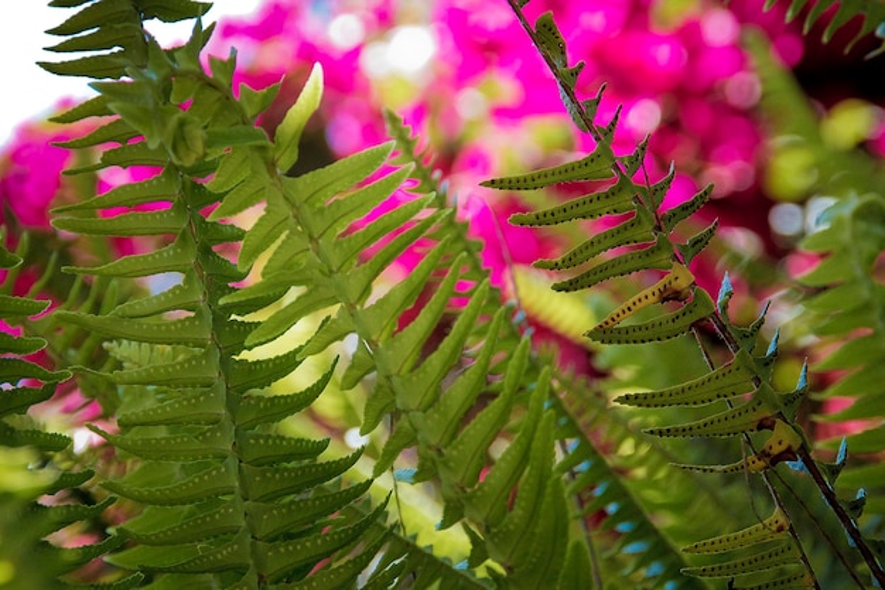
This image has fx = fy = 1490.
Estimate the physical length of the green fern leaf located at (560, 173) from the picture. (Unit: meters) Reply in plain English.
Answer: Measured along its longest side, the green fern leaf located at (560, 173) is about 0.035 m.
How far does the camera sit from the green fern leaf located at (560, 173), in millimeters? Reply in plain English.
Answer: From the lens, the green fern leaf located at (560, 173) is about 383 mm away.
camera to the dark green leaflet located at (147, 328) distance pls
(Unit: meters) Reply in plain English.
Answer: The estimated depth of the dark green leaflet located at (147, 328) from the camera is 0.391 m.
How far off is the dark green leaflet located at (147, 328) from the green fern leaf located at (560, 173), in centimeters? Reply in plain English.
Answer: The direct distance between the green fern leaf located at (560, 173) and the dark green leaflet located at (147, 328) works out to 11.5 cm.
